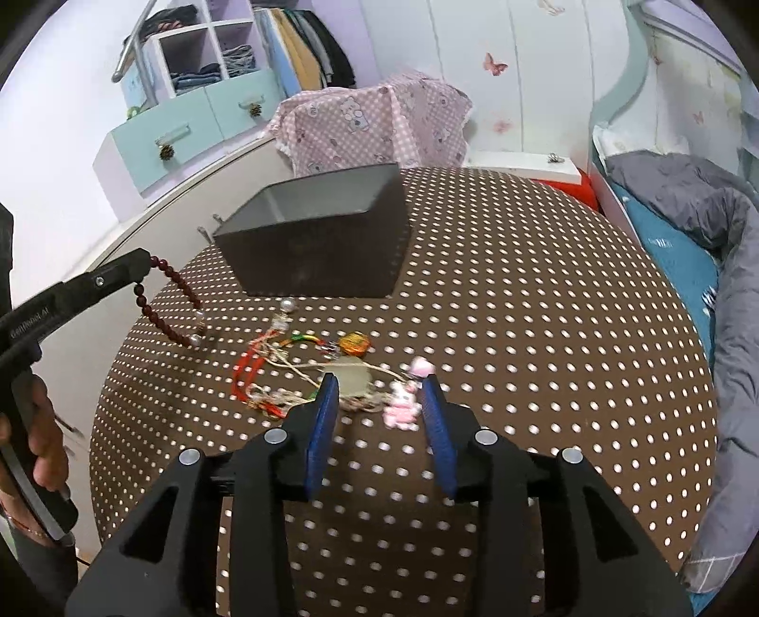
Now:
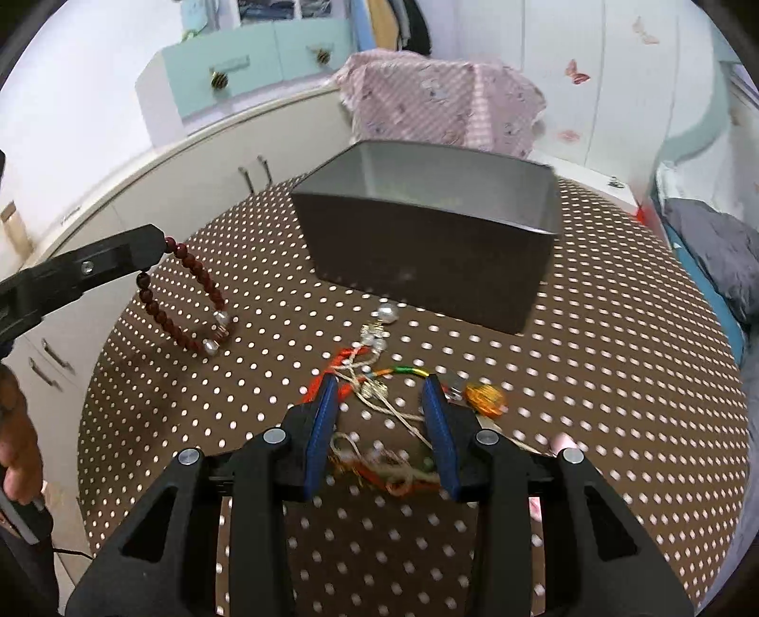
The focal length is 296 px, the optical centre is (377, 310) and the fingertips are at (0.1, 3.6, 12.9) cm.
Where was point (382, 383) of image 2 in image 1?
[284, 350]
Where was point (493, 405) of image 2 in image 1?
[356, 346]
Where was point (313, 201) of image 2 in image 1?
[231, 239]
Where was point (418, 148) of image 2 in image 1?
[319, 177]
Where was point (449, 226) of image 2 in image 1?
[322, 229]
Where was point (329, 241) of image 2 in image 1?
[249, 265]
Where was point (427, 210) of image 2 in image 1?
[306, 221]
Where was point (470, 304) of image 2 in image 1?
[348, 284]
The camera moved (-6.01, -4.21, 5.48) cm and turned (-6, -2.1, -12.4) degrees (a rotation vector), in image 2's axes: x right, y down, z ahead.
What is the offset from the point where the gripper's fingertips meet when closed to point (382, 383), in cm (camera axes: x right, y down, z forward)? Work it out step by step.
In image 1: (284, 350)
Lens distortion: small
Without the rotation = (284, 350) rotated by (6, 2.1, 12.4) degrees = (293, 299)
Parallax in x = 293 - 382 = -89 px
Pixels from centre = 293 - 377 = -84 px
Depth = (focal length × move right - pixels from centre × move ahead) / parallax = (296 × (-6.01) - (-84) × 5.48) / (-89) = (-1778.96 - (-460.32)) / (-89) = -1318.64 / (-89) = 14.8 cm
Right of the camera = (x - centre x) × depth / focal length = (382 - 377) × 14.8 / 296 = 0.2 cm
Down from the camera = (y - centre y) × depth / focal length = (383 - 310) × 14.8 / 296 = 3.7 cm
Offset = (right, down, depth) - fingertips = (0.2, 3.7, 14.8) - (0.1, 3.6, 12.9) = (0.1, 0.1, 1.9) cm
Between the fingers? no
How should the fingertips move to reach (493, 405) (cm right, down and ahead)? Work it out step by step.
In image 1: (356, 346)
Lens distortion: too large to triangulate
Estimated depth ≈ 12.1 cm
Right of the camera ≈ 5.2 cm
Down from the camera ≈ 4.3 cm
Offset = (right, down, depth) - fingertips = (5.2, 4.3, 12.1) - (0.1, 3.6, 12.9) = (5.1, 0.7, -0.8) cm
Between the fingers? no
